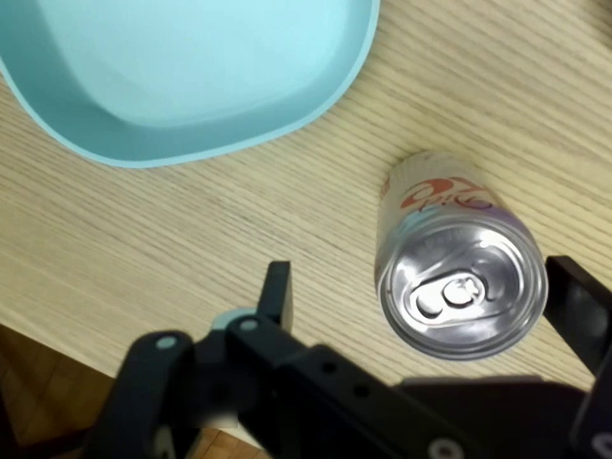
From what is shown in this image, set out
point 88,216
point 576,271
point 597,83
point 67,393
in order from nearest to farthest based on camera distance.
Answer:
point 576,271, point 597,83, point 88,216, point 67,393

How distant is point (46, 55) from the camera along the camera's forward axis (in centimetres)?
23.9

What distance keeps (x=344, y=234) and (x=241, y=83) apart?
9.8 cm

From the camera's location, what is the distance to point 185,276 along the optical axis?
28.9 centimetres

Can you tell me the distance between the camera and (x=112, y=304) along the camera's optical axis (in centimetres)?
30.4

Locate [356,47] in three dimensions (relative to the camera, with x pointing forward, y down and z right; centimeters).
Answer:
(21.9, -8.6, 2.4)

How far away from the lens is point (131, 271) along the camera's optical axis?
294mm

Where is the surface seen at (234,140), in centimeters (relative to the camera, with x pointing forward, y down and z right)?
(23.8, -4.5, -3.6)

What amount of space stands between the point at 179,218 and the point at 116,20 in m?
0.11

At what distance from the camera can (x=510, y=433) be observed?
0.08m

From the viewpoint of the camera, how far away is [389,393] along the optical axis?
8.4cm

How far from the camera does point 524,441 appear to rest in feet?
0.26

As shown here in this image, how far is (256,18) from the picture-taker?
231 mm

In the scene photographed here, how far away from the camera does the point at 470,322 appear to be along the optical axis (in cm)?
14.4

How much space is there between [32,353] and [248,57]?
52.67 inches

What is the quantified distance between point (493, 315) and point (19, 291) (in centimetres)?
29.6

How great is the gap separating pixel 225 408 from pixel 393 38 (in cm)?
18.7

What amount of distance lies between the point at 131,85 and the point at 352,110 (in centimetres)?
11.7

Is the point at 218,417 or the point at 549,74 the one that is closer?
the point at 218,417

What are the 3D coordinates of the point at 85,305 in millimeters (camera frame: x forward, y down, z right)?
(307, 48, -141)

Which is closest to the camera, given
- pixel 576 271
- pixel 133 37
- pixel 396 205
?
pixel 576 271

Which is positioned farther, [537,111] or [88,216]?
[88,216]

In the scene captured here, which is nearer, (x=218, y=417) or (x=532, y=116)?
(x=218, y=417)
